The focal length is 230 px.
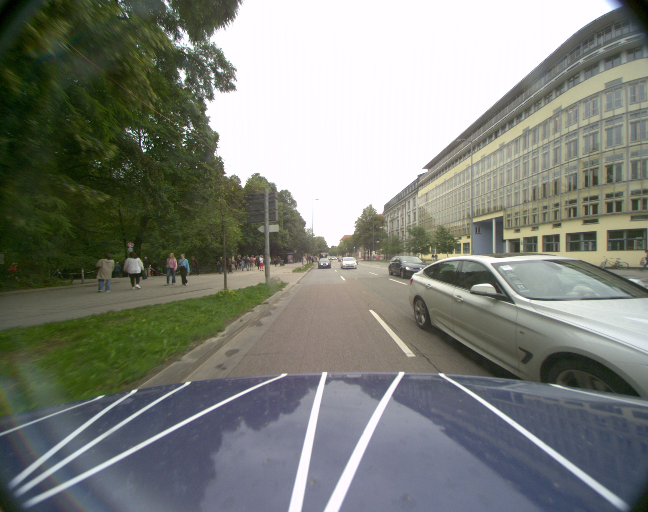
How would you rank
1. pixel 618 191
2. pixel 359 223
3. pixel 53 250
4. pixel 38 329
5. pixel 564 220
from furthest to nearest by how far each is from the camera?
1. pixel 359 223
2. pixel 564 220
3. pixel 618 191
4. pixel 53 250
5. pixel 38 329

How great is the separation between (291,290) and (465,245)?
40.5 metres

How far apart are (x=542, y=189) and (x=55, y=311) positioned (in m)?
39.9

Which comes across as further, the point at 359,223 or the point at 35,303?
the point at 359,223

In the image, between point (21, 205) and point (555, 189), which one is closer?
point (21, 205)

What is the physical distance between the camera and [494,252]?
38.6m

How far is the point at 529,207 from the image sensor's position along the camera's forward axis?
28.0 metres

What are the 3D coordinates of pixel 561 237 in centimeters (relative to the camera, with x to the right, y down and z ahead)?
(2536, -226, 2438)

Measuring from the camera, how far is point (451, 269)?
4.13 meters

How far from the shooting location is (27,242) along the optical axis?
9039mm

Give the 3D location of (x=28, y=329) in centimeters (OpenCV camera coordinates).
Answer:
(-653, 157, 501)

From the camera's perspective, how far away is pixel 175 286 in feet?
41.7

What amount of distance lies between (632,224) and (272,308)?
3196cm

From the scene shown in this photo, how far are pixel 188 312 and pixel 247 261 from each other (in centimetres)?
2053

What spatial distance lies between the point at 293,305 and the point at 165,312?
371cm

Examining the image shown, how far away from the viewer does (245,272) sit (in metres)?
23.9

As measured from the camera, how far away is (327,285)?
13.2m

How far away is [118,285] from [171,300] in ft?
25.5

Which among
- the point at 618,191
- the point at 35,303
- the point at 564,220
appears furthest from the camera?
the point at 564,220

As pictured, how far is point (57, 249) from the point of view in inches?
442

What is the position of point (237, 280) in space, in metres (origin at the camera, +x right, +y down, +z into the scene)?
(-6.14, 1.55, 15.84)

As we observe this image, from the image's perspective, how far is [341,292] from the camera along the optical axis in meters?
10.5

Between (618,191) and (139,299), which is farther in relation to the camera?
(618,191)
